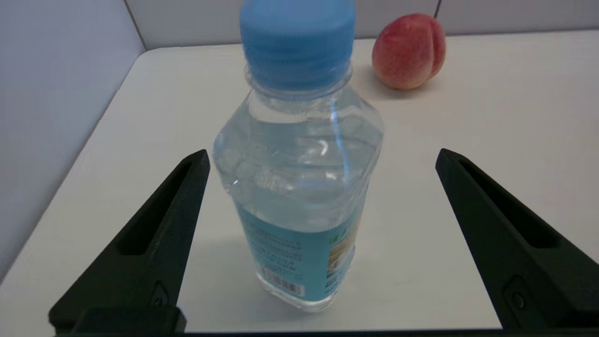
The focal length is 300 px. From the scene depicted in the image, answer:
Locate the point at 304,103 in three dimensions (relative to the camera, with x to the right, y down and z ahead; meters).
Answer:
(0.000, -0.021, 0.090)

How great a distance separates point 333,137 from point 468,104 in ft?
0.961

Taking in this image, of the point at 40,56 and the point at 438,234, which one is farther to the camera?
the point at 40,56

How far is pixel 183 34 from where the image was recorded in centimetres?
41.5

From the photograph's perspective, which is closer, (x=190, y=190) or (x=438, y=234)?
(x=190, y=190)

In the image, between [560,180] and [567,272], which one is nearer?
[567,272]

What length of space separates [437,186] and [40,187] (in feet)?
1.092

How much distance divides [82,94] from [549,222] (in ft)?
1.428

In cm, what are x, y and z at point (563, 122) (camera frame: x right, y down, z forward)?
(26.5, -5.1, 30.5)

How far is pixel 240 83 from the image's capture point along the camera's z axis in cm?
36.1

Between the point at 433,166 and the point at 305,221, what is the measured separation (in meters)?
0.202

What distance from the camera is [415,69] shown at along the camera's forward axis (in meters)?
0.311

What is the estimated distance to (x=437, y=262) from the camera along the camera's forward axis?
8.35 inches

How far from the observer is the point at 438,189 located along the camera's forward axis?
0.832 feet

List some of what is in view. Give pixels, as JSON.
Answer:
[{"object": "soda water", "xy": [299, 187]}]

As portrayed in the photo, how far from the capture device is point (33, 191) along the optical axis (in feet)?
0.799

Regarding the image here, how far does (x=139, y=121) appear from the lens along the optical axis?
0.318 meters

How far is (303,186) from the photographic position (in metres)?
0.099
